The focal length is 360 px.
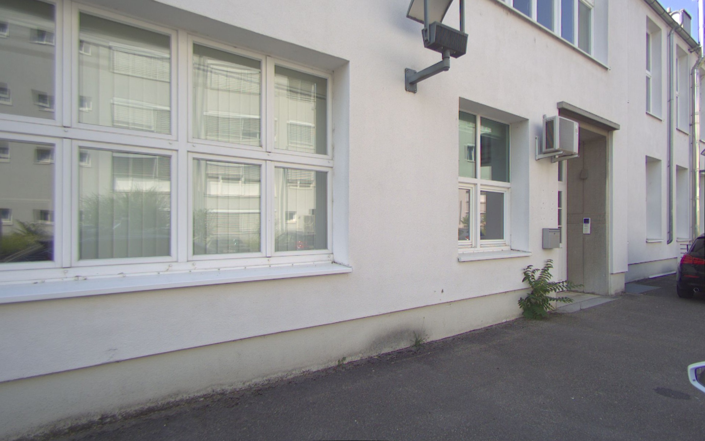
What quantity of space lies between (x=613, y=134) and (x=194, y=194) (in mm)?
8656

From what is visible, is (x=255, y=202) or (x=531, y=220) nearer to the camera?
(x=255, y=202)

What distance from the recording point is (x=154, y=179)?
3.36 m

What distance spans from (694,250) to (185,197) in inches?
367

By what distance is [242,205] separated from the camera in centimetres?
388

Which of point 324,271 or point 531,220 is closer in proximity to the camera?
point 324,271

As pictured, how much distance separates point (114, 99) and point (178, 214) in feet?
3.62

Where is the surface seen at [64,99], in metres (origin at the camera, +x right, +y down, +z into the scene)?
(-2.20, -0.90, 2.74)

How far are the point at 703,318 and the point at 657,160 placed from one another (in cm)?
733

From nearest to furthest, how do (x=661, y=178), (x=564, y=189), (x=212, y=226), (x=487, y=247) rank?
1. (x=212, y=226)
2. (x=487, y=247)
3. (x=564, y=189)
4. (x=661, y=178)

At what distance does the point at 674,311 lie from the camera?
6.46 metres

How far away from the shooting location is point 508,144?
610cm

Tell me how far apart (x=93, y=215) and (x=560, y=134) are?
6.24m

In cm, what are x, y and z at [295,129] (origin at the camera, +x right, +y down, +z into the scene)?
(-69, -104, 417)

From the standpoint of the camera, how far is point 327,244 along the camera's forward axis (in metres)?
4.11

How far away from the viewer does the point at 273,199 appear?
4069 mm

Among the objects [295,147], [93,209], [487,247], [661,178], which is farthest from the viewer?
[661,178]

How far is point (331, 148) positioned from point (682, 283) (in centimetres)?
794

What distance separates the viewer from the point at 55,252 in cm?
271

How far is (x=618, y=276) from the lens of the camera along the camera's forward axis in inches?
322

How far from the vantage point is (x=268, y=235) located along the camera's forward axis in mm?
3962

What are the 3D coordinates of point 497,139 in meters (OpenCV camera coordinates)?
(2.46, -1.40, 6.26)

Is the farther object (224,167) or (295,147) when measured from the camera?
(295,147)
